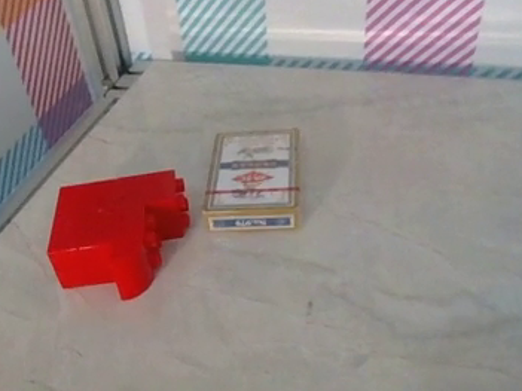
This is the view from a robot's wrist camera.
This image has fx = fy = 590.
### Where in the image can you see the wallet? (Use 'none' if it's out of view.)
none

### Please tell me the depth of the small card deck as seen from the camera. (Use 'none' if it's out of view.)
37.7 cm

